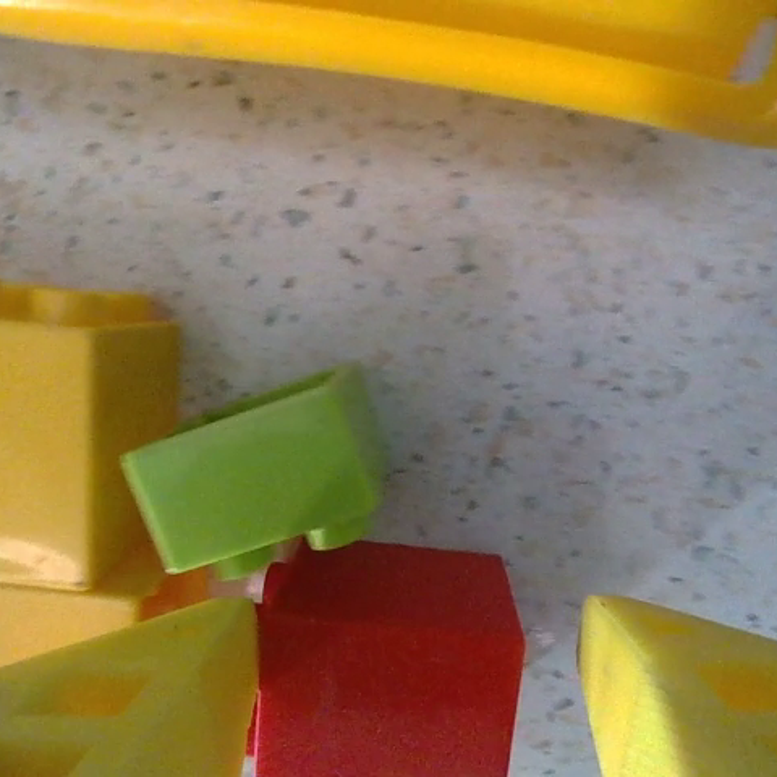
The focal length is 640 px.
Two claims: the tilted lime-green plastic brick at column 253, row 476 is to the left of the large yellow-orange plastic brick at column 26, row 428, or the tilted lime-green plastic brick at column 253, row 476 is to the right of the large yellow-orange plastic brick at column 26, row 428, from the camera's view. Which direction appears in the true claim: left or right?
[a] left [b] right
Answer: b
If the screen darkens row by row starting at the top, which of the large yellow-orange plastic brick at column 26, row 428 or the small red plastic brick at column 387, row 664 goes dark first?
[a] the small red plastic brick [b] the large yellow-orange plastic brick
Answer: b
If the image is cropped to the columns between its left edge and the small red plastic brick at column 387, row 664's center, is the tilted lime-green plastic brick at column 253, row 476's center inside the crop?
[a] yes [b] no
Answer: a
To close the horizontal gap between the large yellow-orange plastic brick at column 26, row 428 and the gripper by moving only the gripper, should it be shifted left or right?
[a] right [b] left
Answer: b
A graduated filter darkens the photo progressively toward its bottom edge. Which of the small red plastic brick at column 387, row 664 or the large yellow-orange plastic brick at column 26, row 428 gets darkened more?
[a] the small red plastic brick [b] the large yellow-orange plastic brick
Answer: a
